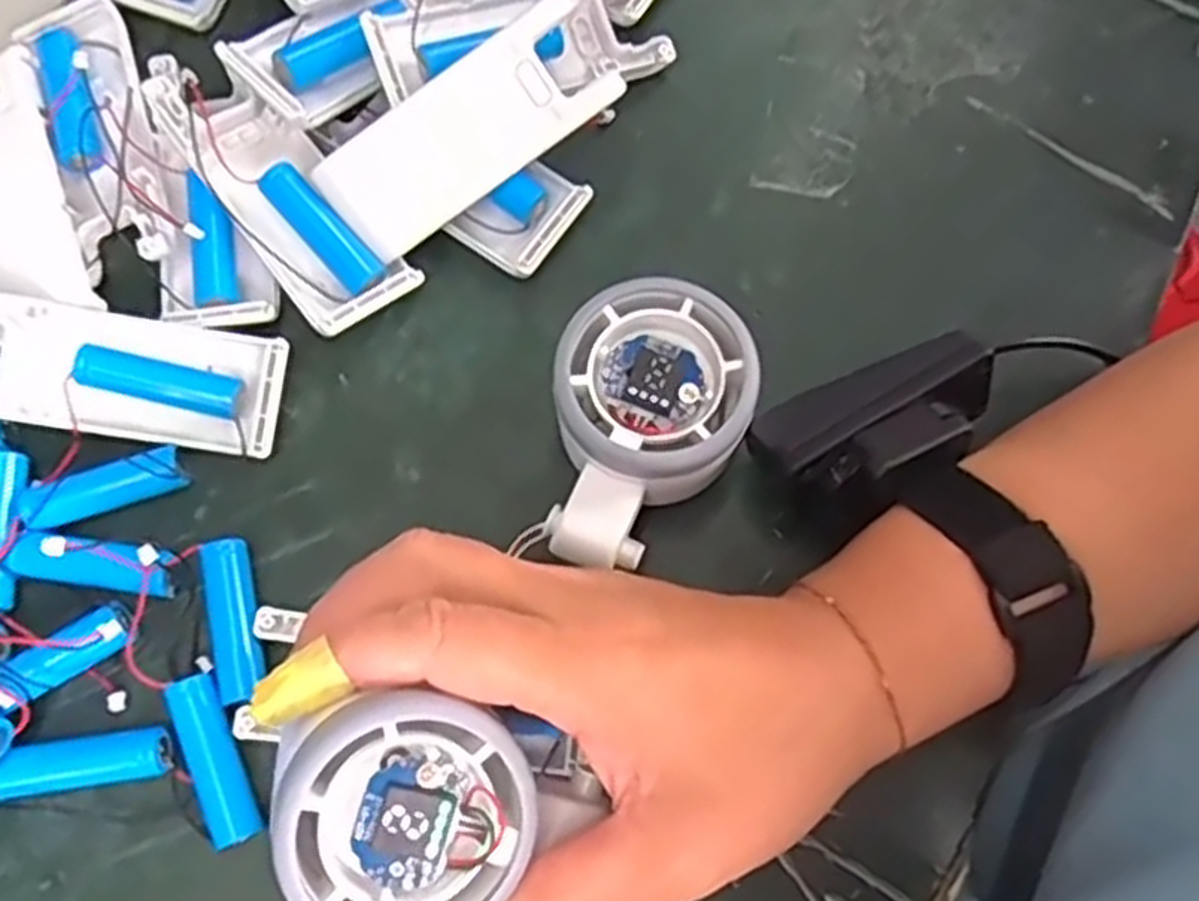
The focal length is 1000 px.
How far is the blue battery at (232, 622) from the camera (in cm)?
31.0
